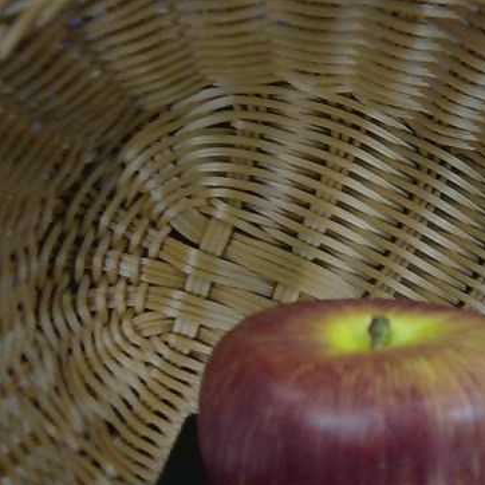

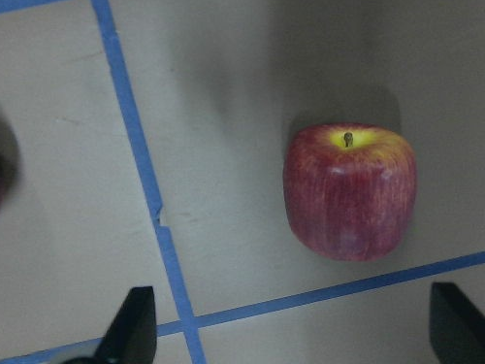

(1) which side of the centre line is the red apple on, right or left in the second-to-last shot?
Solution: Right
